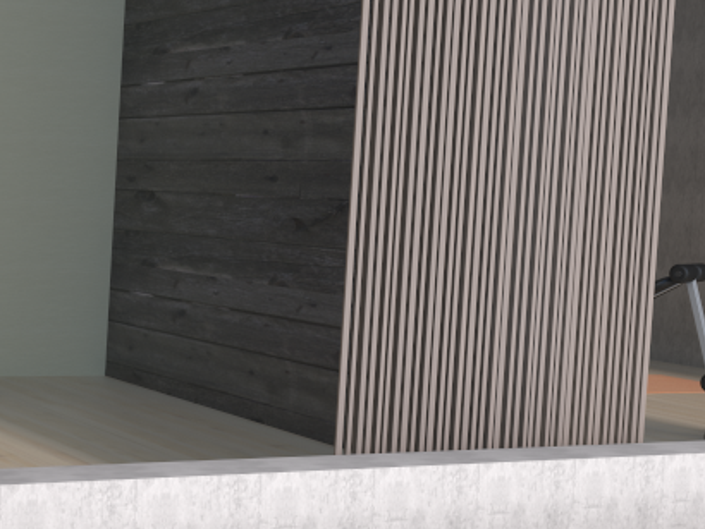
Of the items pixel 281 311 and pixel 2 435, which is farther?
pixel 281 311

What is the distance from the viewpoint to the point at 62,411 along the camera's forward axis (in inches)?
245

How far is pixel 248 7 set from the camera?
6.44 m

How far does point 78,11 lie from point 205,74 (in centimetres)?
96

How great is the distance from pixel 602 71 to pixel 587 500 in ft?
4.05

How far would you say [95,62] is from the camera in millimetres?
7376

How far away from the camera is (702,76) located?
10102 mm

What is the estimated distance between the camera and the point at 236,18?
6.52m

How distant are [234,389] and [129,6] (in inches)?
83.2

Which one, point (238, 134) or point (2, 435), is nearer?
point (2, 435)

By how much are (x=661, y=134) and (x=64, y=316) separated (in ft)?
12.0

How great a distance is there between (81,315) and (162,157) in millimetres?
946

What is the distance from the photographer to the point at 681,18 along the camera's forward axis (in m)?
10.3

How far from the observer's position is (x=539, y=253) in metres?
4.37

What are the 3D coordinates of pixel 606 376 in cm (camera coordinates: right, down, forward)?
(74, 33, 457)

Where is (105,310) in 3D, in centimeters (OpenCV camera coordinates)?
(-122, 23, 750)

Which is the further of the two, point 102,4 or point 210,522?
point 102,4

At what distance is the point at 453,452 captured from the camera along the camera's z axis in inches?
165

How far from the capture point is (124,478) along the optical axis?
11.4 feet

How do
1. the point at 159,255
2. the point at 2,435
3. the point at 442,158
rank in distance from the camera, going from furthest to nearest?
1. the point at 159,255
2. the point at 2,435
3. the point at 442,158

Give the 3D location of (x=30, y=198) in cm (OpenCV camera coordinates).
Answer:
(-155, -32, 723)

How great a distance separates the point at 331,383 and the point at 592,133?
1.77 metres

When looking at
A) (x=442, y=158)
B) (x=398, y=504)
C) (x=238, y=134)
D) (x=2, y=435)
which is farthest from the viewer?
(x=238, y=134)
